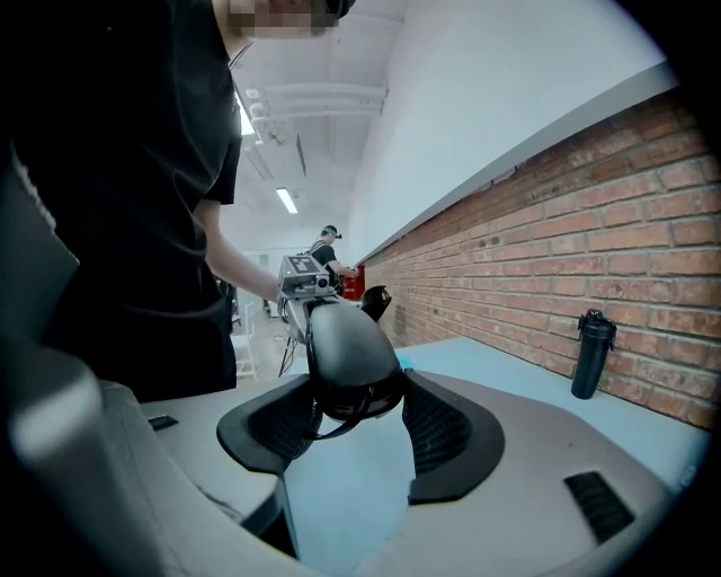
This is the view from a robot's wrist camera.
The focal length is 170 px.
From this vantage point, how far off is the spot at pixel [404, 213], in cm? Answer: 105.8 centimeters
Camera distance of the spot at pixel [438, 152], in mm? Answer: 618 millimeters
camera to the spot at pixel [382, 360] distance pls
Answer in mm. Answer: 103 millimeters
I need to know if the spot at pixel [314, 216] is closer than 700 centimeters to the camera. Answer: yes
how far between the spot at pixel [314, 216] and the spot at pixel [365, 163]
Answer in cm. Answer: 240.6 centimeters
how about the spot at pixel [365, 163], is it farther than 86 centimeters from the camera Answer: yes
